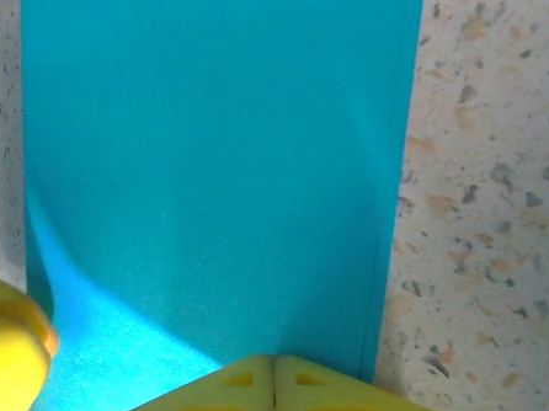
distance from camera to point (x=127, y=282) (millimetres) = 126
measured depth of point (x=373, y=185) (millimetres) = 76
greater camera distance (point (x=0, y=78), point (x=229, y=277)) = point (x=0, y=78)
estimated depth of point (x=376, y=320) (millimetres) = 79
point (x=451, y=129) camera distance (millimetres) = 68
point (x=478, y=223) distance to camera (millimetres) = 67
